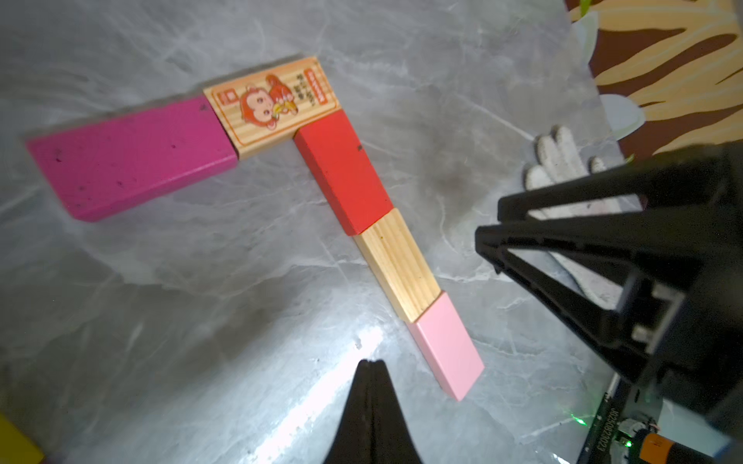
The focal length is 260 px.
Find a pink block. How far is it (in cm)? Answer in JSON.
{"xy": [445, 345], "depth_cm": 16.4}
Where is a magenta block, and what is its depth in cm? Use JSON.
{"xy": [132, 157], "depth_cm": 10.2}
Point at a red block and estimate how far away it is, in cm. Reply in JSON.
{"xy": [341, 173], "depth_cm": 14.2}
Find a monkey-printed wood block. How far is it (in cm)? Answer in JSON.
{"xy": [273, 105], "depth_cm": 12.9}
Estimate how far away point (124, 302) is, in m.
0.11
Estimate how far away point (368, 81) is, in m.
0.17
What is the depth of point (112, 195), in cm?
9.8
